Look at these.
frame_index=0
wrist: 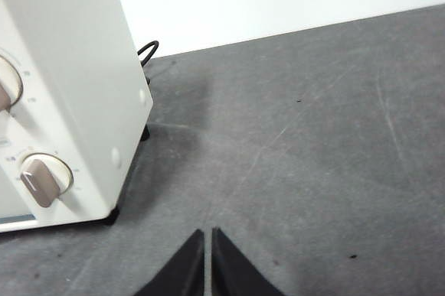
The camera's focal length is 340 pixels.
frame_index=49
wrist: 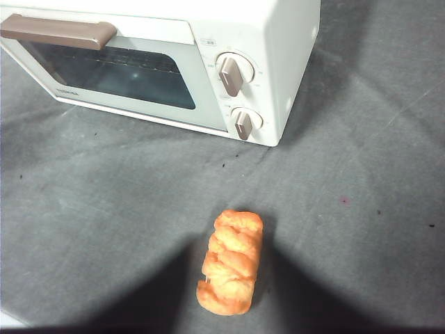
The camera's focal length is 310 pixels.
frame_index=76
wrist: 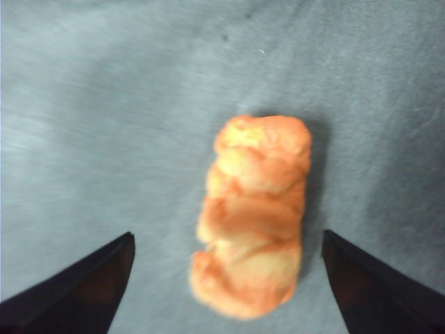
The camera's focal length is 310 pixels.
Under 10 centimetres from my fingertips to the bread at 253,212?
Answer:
Yep.
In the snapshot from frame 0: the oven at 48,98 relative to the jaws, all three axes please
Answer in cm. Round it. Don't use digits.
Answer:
Left ten centimetres, up three centimetres and forward eleven centimetres.
